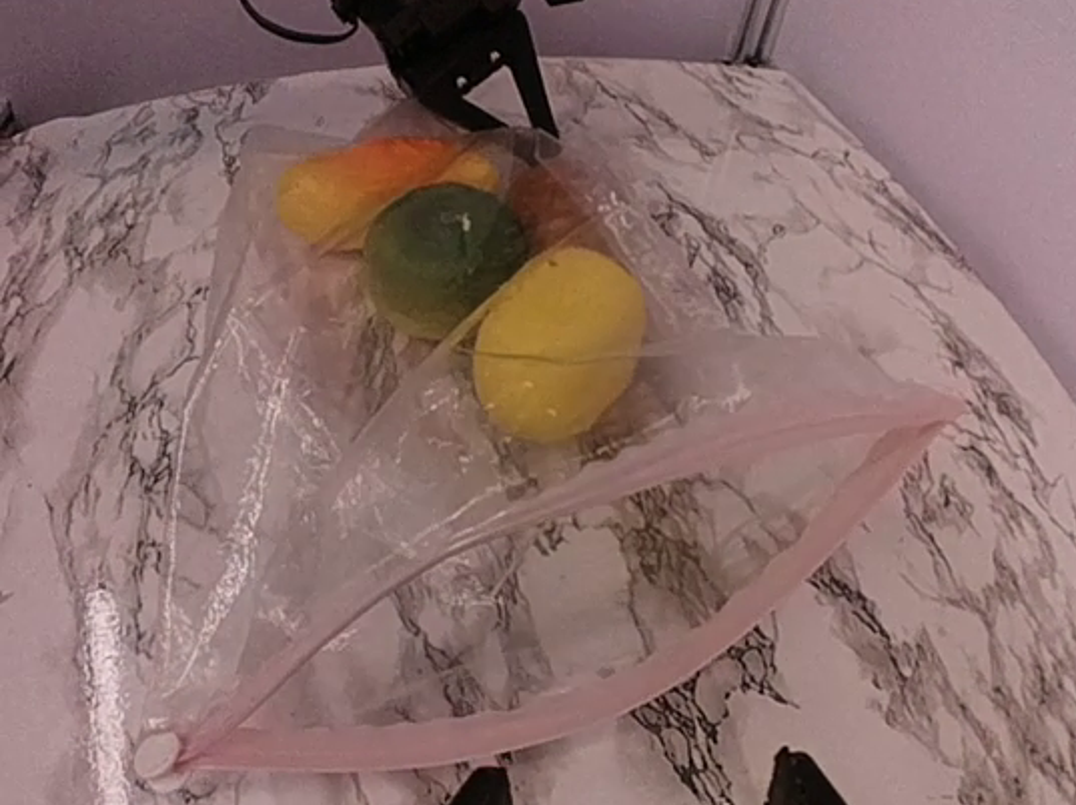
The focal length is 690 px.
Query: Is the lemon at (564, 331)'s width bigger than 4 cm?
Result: yes
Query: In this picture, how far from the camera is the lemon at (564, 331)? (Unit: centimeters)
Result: about 24.5 cm
